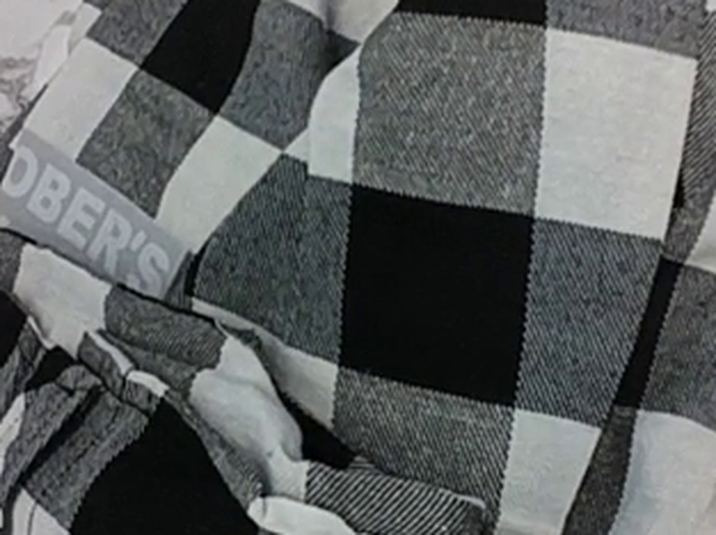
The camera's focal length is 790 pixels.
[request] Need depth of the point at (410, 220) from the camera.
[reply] That's 16.4 cm.
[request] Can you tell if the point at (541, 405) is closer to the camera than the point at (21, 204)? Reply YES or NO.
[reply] YES
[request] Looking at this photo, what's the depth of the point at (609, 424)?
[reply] 15.7 cm, roughly.
